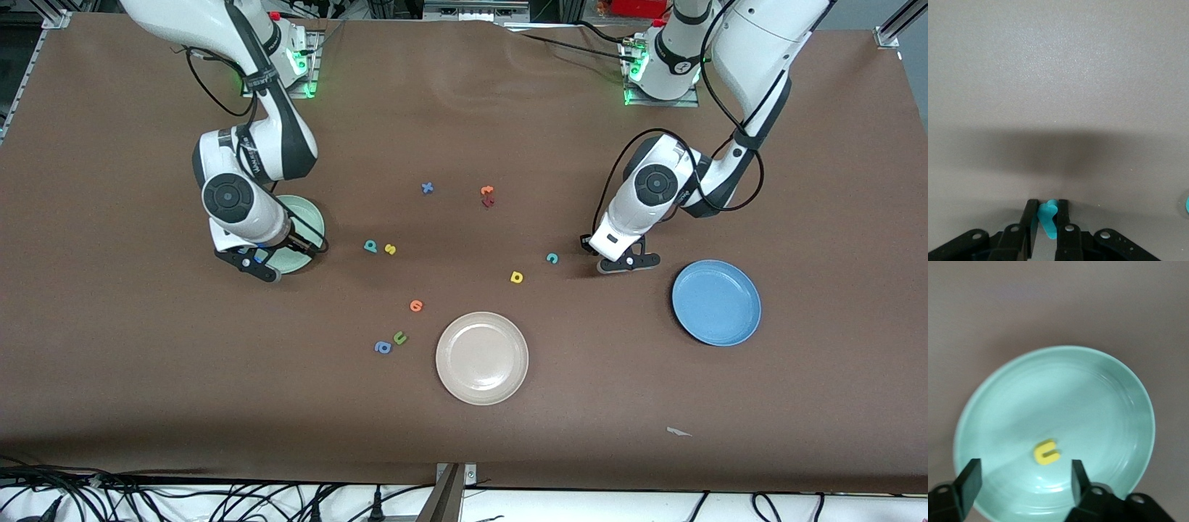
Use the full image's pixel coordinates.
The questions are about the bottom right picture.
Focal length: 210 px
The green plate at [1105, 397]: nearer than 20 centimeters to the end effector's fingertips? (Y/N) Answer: Y
